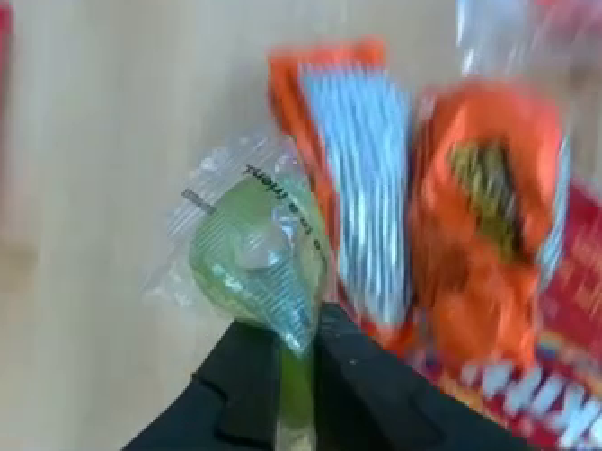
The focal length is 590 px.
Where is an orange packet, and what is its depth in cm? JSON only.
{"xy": [487, 142], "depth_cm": 13.7}
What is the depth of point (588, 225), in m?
0.14
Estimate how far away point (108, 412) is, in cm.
16.1
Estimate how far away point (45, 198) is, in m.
0.17
